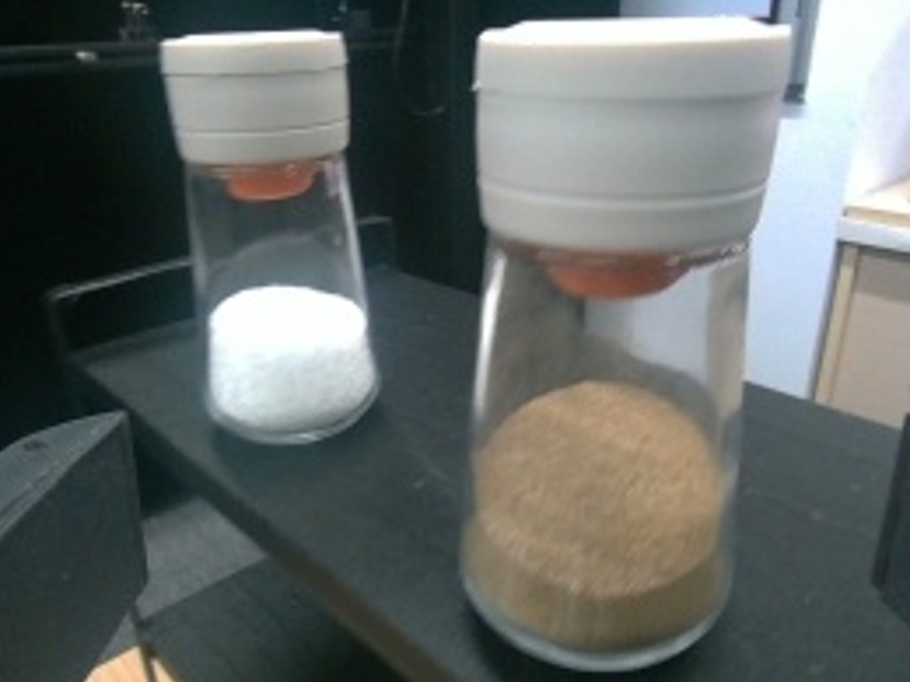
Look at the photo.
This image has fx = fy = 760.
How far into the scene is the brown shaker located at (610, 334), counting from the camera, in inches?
6.0
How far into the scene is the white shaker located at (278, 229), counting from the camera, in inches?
10.1
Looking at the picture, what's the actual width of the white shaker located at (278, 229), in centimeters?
5.7
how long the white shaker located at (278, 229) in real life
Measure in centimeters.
14.0
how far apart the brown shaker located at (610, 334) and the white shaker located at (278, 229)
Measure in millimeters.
142
